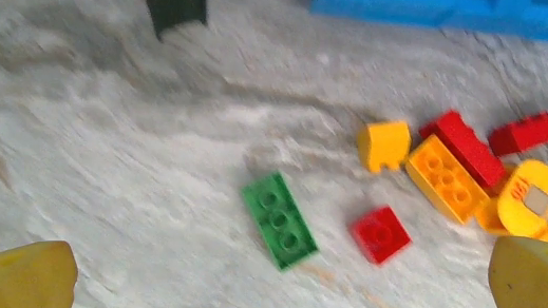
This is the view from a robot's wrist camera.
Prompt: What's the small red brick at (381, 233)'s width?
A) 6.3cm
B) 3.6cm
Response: B) 3.6cm

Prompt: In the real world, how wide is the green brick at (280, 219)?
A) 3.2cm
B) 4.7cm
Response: A) 3.2cm

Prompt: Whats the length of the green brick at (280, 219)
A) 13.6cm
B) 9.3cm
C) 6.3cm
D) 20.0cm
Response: C) 6.3cm

